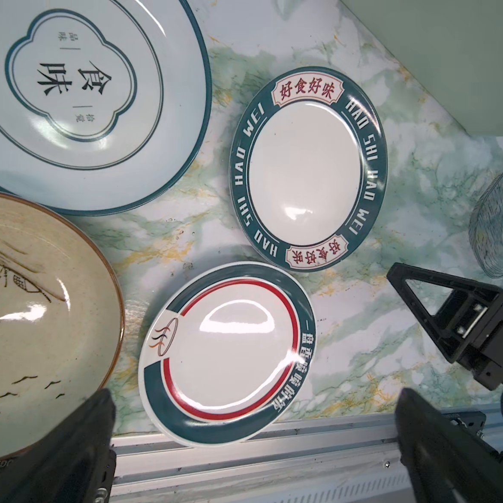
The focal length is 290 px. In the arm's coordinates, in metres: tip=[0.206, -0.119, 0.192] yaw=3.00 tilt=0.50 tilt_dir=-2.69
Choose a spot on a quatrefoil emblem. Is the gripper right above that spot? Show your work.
Quatrefoil emblem: at (47, 89)
Where the gripper would land: (165, 263)
Error right in the picture ≈ -0.073 m
Error up in the picture ≈ 0.127 m
Picture right, in the arm's axes = (cos(yaw), sin(yaw)) = (cos(3.00), sin(3.00)) = (-0.990, 0.141)
Picture up, in the arm's axes = (-sin(yaw), cos(yaw)) = (-0.141, -0.990)
Move = error right · picture right + error up · picture up = -0.073 · (-0.990, 0.141) + 0.127 · (-0.141, -0.990) = (0.054, -0.136) m
Target = tip + move = (0.206, -0.119) + (0.054, -0.136) = (0.260, -0.255) m
Distance to move = √(0.054² + (-0.136)²) = 0.146 m
Lined up (within 0.02 m)? 0.146 ≥ 0.02, so no
